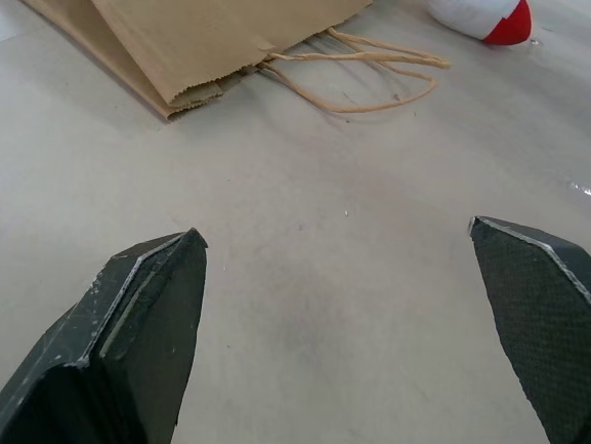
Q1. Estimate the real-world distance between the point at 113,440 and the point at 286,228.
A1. 12.6 centimetres

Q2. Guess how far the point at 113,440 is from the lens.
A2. 6.2 centimetres

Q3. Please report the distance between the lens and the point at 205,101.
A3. 20.4 centimetres

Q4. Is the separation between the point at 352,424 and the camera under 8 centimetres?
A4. no

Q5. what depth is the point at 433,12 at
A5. 33.7 centimetres

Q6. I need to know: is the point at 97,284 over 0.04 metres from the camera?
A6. yes

